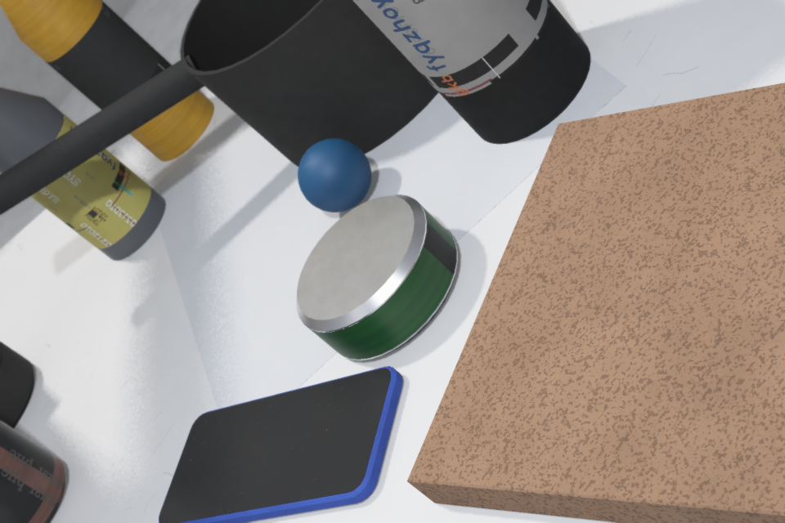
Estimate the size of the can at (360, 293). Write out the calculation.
Actual size ≈ 8.2 cm
Edges: (318, 336), (435, 219)
Apparent size = √((435 − 318)² + (336 − 219)²) = 165 px
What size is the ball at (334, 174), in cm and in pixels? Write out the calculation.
Actual size ≈ 4.1 cm
Edges: (334, 139), (334, 212)
Apparent size = 212 − 139 = 73 px
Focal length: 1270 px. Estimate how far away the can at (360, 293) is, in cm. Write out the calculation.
Depth = focal length × actual size ÷ apparent size = 1270 × 8.2 ÷ 165 = 63.1 cm
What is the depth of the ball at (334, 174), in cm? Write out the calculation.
Depth = focal length × actual size ÷ apparent size = 1270 × 4.1 ÷ 73 = 71.3 cm
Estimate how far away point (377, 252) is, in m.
0.630
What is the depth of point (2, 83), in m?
3.662
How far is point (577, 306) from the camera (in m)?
0.533
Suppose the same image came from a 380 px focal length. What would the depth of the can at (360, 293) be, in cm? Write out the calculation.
Depth = focal length × actual size ÷ apparent size = 380 × 8.2 ÷ 165 = 18.9 cm
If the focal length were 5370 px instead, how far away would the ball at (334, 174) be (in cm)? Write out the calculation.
Depth = focal length × actual size ÷ apparent size = 5370 × 4.1 ÷ 73 = 301.6 cm
